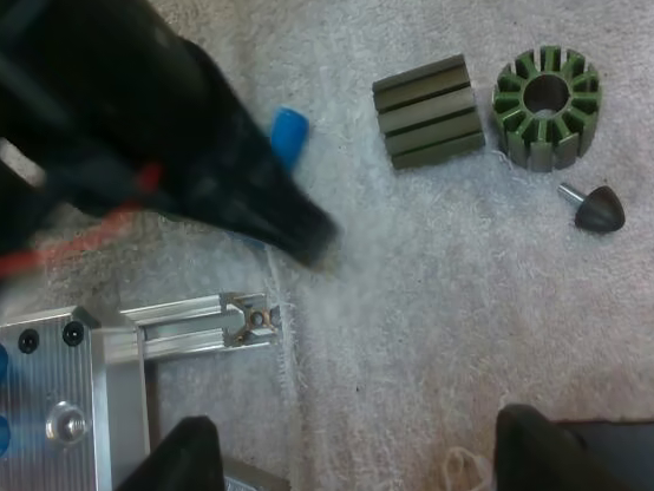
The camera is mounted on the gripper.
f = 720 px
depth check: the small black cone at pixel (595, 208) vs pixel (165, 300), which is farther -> pixel (165, 300)
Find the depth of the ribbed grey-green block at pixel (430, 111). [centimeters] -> ~29 cm
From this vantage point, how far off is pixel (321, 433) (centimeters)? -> ~32 cm
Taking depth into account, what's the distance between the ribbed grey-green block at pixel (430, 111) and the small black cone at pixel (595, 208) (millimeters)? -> ~77 mm
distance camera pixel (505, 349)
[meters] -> ~0.30 m
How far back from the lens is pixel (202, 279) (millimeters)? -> ~352 mm
